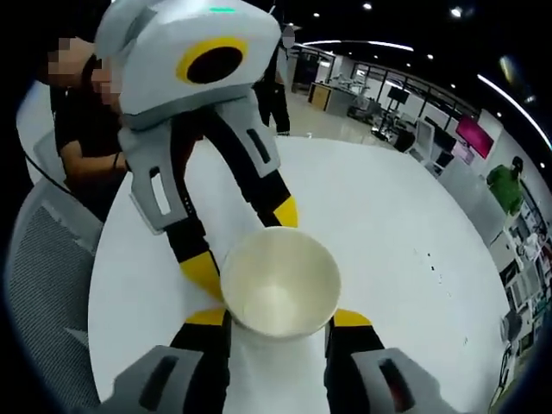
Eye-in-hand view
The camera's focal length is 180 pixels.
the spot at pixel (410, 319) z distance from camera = 7.5 in.
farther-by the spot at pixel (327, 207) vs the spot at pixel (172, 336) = 7.1 in.
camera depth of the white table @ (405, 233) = 12.5 in.
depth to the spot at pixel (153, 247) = 8.5 in.
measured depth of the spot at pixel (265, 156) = 4.8 in.
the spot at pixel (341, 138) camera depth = 106.9 in.
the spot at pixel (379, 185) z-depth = 16.7 in.
